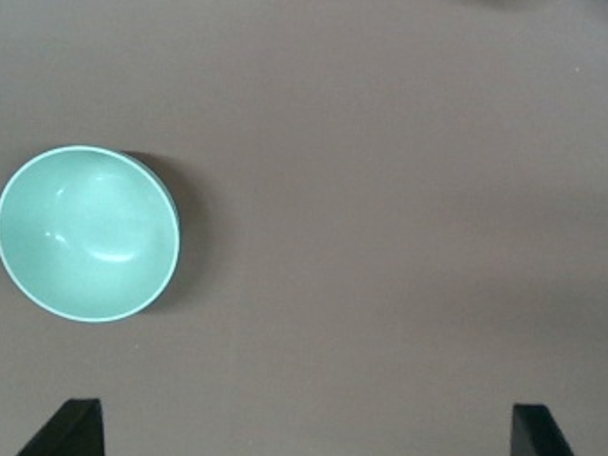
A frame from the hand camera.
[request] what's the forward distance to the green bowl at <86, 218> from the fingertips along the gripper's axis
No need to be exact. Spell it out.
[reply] fifteen inches
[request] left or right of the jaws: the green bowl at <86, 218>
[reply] left
